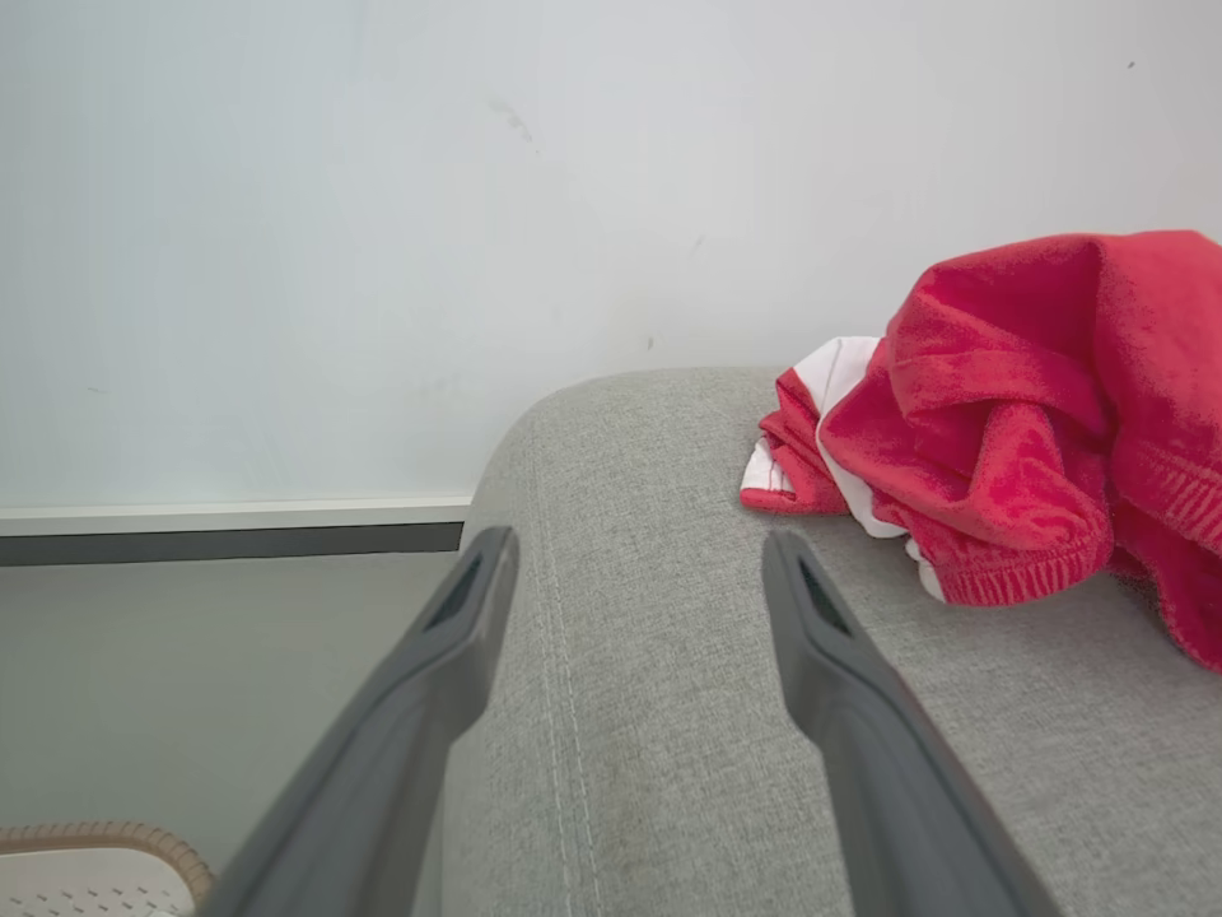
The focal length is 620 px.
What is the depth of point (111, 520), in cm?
58.8
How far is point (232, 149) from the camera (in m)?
0.44
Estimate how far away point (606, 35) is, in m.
0.44
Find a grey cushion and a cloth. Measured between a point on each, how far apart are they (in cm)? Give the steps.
Grey cushion: at (1199, 794), depth ~ 15.1 cm
Cloth: at (1063, 434), depth ~ 17.0 cm
Offset in the image plane ~ 9.7 cm
Depth offset = 17.0 - 15.1 = 1.9 cm
Straight-line distance = sqrt(offset in the image plane**2 + depth offset**2) = sqrt(9.7**2 + 1.9**2) = 9.9 cm
